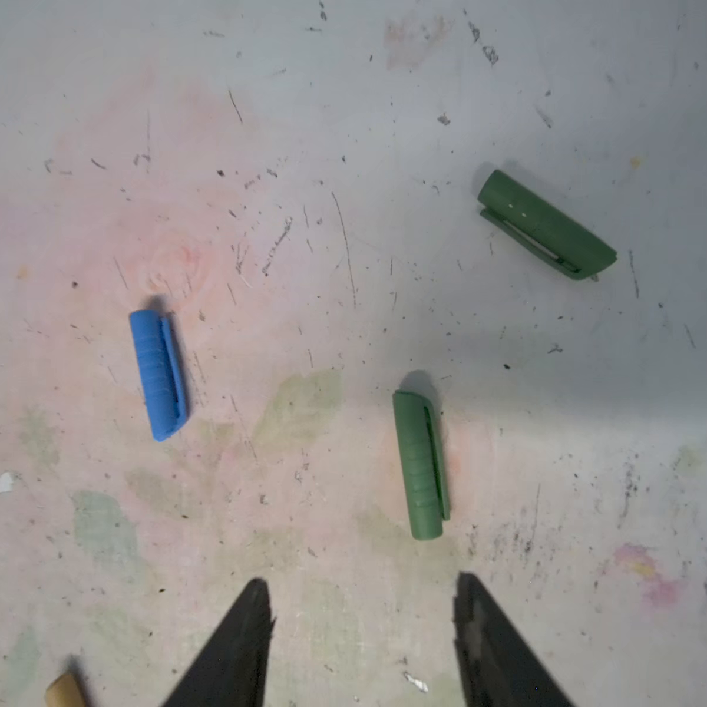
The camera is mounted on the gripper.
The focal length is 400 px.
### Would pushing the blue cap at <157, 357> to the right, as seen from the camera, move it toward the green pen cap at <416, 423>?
Yes

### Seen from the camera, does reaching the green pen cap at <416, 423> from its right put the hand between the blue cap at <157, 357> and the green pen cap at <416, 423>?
No

